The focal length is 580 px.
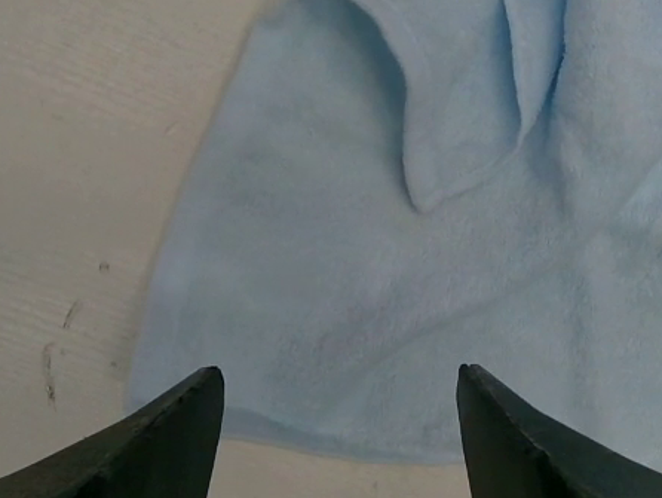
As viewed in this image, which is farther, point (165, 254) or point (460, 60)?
point (460, 60)

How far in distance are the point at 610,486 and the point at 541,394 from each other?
9.30 inches

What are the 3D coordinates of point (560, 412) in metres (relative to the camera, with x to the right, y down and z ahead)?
(0.122, 0.087, 0.295)

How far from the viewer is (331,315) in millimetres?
262

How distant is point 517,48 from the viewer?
0.893ft

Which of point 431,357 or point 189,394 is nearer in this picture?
point 189,394

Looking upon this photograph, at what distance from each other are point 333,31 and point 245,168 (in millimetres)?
70

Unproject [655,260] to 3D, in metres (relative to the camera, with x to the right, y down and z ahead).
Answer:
(0.176, 0.006, 0.301)

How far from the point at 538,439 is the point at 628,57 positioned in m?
0.262

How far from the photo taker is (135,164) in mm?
239

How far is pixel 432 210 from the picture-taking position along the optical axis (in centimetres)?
26.9

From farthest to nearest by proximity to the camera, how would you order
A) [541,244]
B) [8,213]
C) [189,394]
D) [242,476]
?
[541,244] → [242,476] → [8,213] → [189,394]

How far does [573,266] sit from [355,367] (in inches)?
4.90

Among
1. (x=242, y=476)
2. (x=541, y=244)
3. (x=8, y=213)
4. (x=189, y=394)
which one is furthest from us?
(x=541, y=244)

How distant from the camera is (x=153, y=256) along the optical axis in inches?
9.57

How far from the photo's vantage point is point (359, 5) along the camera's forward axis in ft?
0.820

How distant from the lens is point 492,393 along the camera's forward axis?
0.117 metres

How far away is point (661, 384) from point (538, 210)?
129 mm

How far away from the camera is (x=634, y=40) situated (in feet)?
0.941

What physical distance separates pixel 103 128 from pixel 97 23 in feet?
0.130

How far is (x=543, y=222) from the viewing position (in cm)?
28.3

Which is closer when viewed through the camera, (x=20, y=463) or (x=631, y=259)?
(x=20, y=463)

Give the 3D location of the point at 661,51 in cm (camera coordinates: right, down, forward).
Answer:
(17.1, -10.3, 29.1)
